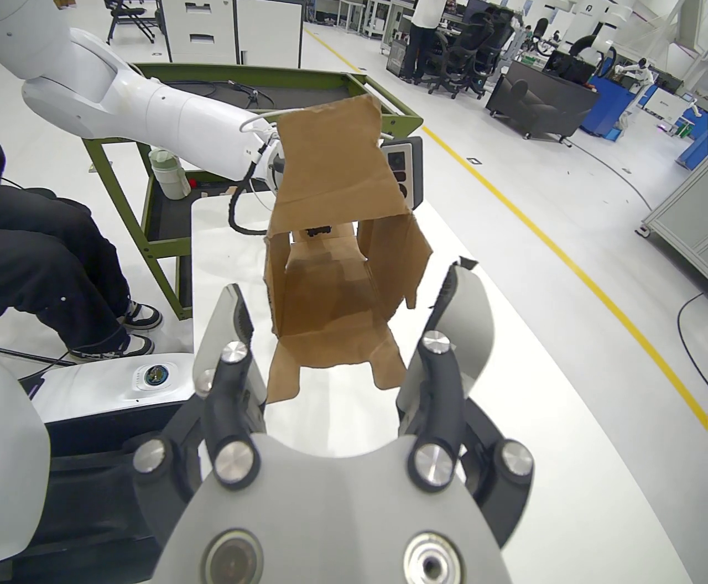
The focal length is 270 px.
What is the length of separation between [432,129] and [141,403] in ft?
10.609

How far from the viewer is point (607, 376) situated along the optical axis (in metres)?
1.192

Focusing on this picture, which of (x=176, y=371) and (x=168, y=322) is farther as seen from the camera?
(x=168, y=322)

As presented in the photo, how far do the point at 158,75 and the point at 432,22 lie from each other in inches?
156.20

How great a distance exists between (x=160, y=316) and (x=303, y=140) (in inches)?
42.08

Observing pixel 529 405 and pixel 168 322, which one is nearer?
pixel 529 405

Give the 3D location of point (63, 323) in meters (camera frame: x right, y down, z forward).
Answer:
(-0.668, 0.101, 0.609)

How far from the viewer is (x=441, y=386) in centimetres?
7.3

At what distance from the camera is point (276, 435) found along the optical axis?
35.5 cm

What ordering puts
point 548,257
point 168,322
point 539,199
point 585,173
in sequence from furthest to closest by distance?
point 585,173
point 539,199
point 548,257
point 168,322

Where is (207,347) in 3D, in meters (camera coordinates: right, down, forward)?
(-0.048, 0.023, 0.095)

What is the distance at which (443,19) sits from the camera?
3309 mm

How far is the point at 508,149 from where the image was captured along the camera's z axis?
2803 mm

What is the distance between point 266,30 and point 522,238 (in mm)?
1978

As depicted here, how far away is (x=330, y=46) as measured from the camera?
397.5 cm

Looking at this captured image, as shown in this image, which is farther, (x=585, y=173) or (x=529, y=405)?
(x=585, y=173)

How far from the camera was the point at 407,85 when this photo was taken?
11.772ft

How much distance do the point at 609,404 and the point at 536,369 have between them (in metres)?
1.175

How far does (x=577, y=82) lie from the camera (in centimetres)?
292.1

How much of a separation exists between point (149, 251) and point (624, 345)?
2193mm

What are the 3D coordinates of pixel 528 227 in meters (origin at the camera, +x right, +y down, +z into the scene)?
(1.393, -0.407, 1.904)

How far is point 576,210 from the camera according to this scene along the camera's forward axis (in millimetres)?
2193

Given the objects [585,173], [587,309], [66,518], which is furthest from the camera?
[585,173]
